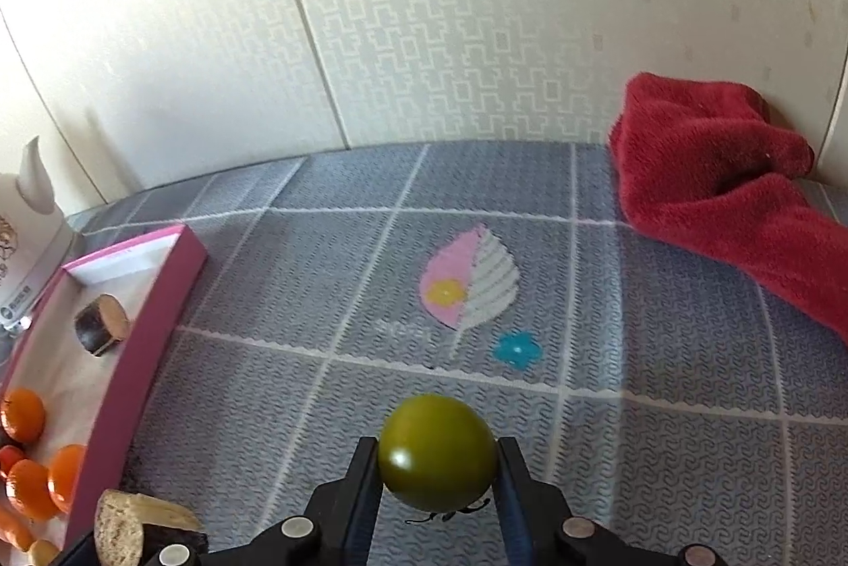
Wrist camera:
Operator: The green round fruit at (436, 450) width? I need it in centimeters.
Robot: That'd be about 3.1 cm.
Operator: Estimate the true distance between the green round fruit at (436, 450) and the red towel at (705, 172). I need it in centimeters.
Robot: I get 17.4 cm.
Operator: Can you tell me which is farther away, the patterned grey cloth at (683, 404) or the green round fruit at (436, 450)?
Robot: The more distant is the patterned grey cloth.
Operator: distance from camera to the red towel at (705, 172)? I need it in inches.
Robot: Looks like 6.1 in.
